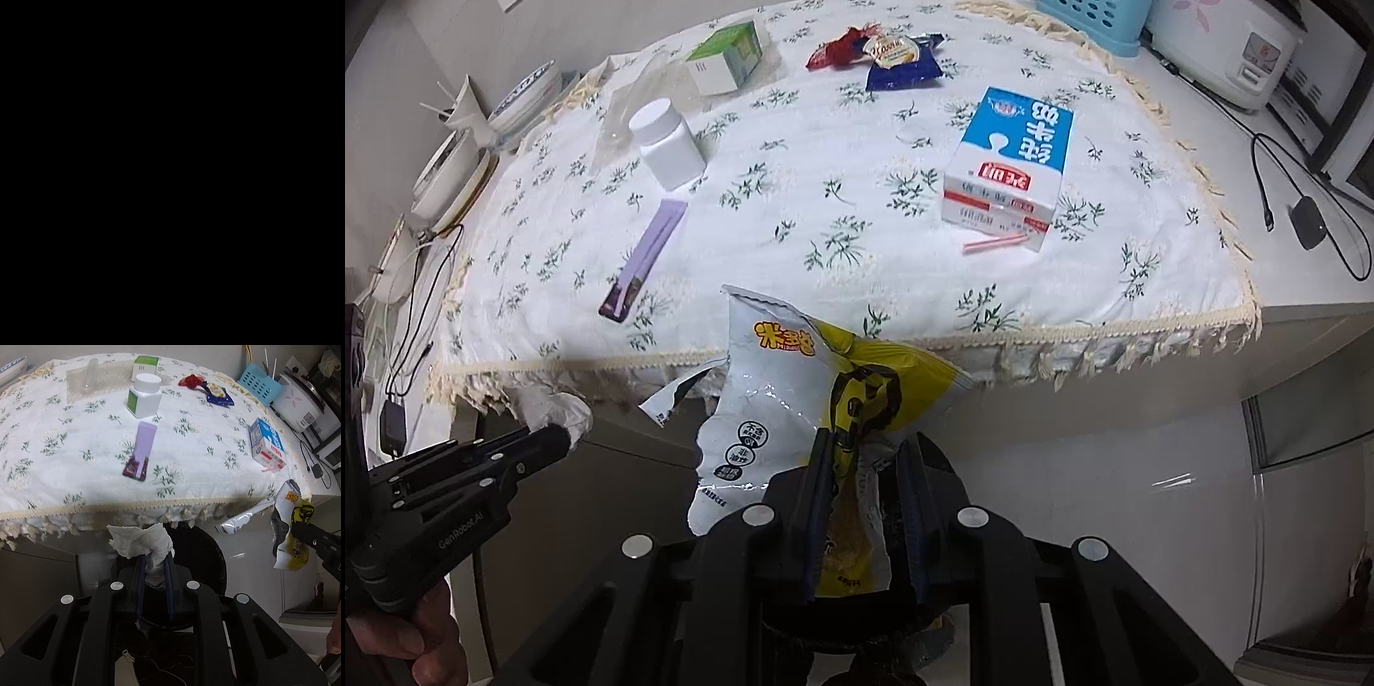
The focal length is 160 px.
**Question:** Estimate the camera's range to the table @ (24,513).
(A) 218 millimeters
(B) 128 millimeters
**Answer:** B

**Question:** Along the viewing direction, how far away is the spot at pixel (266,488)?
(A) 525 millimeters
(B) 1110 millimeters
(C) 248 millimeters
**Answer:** C

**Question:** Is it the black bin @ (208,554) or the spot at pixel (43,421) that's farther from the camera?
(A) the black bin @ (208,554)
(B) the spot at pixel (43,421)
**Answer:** A

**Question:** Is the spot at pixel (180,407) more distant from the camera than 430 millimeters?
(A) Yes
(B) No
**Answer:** B

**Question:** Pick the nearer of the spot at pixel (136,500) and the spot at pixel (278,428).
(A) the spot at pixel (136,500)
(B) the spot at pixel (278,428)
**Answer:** A

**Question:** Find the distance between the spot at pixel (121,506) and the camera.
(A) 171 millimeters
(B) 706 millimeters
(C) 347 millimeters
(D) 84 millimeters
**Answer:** A

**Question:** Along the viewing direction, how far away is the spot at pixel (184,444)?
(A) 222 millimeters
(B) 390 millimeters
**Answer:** A

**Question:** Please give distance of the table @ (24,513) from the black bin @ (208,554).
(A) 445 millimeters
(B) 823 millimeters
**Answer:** A

